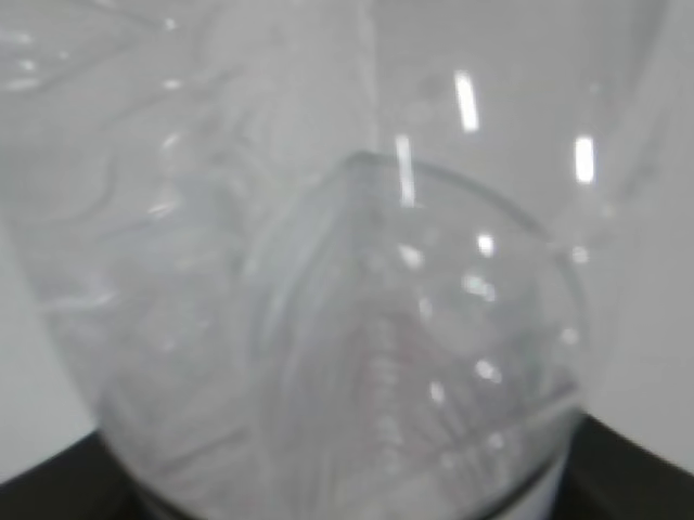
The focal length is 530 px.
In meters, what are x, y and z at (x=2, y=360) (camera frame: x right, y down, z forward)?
(-0.225, 0.078, 0.349)

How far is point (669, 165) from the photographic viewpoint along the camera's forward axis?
0.299 m

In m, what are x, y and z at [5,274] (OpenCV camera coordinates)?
(-0.225, 0.022, 0.352)

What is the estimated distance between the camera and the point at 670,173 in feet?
0.974

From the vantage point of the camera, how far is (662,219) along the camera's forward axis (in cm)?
28.9

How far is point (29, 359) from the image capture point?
0.363 m

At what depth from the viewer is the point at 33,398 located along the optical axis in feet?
1.188

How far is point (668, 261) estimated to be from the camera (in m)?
0.281

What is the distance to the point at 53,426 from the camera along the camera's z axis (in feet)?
1.187

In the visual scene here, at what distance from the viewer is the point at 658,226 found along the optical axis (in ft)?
0.944

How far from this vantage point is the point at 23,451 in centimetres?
35.6
